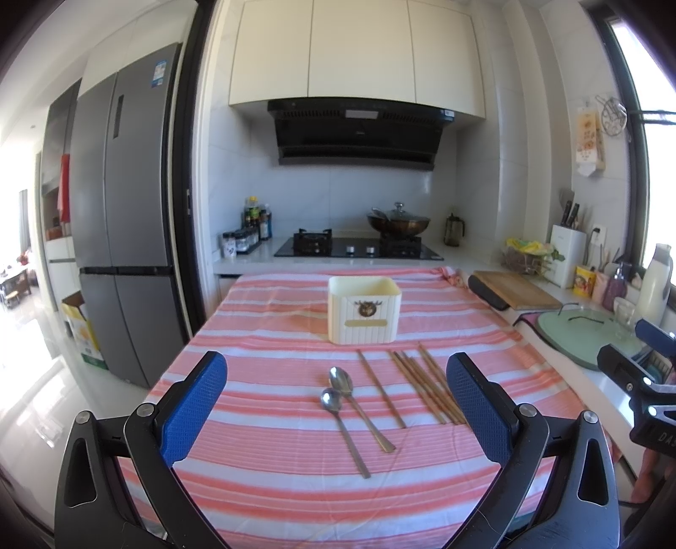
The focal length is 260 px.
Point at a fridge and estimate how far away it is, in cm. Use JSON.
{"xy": [121, 227], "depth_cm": 88.9}
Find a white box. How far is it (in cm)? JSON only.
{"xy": [364, 305], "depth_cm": 55.3}
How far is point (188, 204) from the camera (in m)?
0.848
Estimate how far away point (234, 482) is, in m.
0.247
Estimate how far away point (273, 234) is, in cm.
154.1
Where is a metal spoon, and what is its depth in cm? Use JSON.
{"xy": [339, 378], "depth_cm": 45.1}
